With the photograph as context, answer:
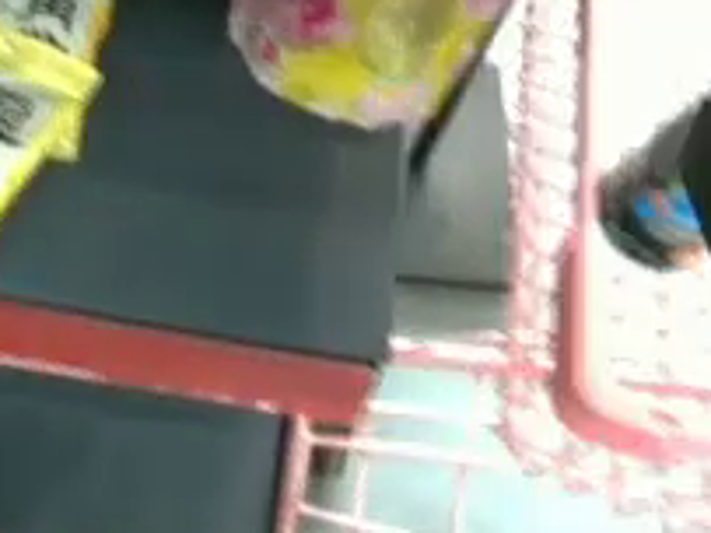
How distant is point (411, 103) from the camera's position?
0.728 meters

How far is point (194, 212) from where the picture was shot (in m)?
0.688

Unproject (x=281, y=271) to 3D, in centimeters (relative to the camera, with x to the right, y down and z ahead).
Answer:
(-4.7, 0.4, 68.8)

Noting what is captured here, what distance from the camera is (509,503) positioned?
1255mm

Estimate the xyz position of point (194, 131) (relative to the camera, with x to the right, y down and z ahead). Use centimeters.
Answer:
(-10.3, -8.3, 71.1)

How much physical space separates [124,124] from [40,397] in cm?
39.6

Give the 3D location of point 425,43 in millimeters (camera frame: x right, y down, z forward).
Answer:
(38, -132, 692)

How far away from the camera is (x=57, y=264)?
25.64 inches

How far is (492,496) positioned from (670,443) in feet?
2.636

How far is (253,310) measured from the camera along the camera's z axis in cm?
67.2

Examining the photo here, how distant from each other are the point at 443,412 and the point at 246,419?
0.267m

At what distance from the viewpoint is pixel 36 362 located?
66.0 cm

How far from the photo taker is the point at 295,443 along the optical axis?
1.045 m

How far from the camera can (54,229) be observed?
0.659 metres

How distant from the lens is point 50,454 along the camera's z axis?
994 millimetres
